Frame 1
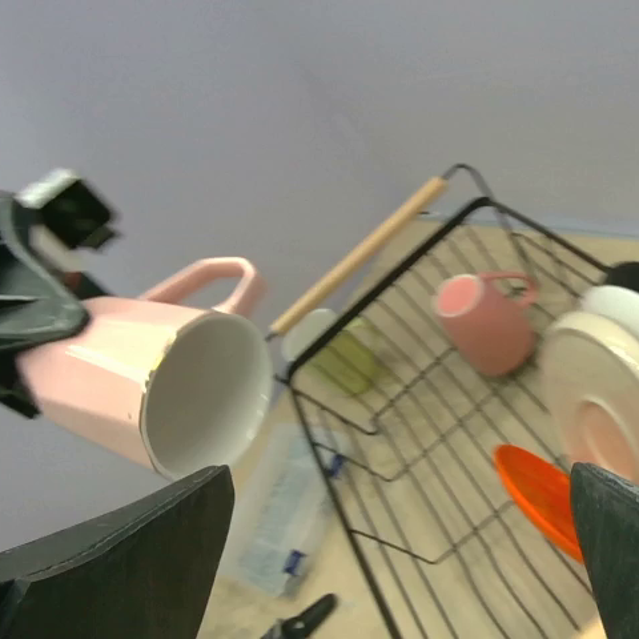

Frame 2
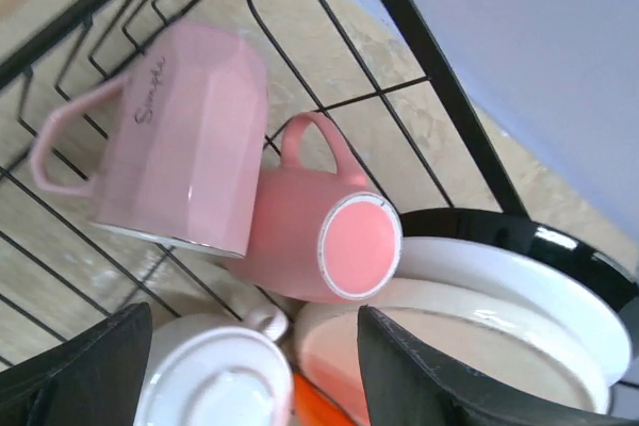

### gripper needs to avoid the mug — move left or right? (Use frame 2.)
right

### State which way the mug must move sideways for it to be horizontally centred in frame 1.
right

